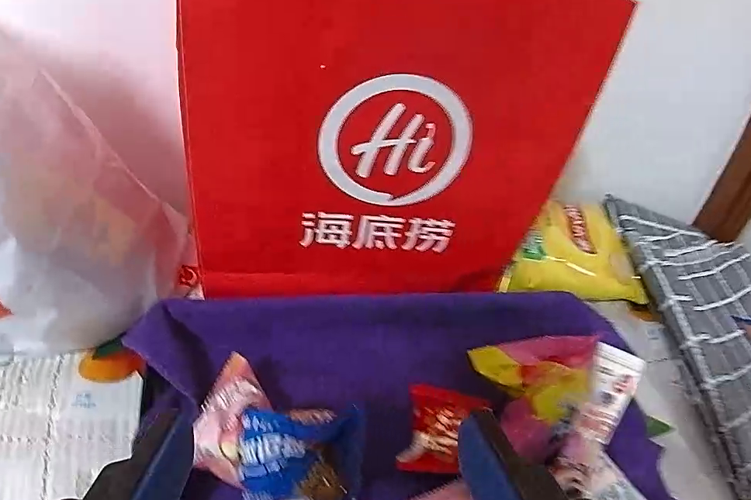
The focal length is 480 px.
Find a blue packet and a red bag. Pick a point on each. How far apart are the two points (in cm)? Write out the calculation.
Blue packet: pixel (296, 453), depth ≈ 21.9 cm
Red bag: pixel (387, 90), depth ≈ 22.3 cm
Gap in the image plane ≈ 18.4 cm
Depth gap = 22.3 - 21.9 = 0.4 cm
Total distance = √(gap in the image plane² + depth gap²) = √(18.4² + 0.4²) = 18.4 cm
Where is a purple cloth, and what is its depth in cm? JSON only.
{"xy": [314, 352], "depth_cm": 33.4}
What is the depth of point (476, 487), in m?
0.098
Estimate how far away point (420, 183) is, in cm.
26.9
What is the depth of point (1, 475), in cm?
24.3
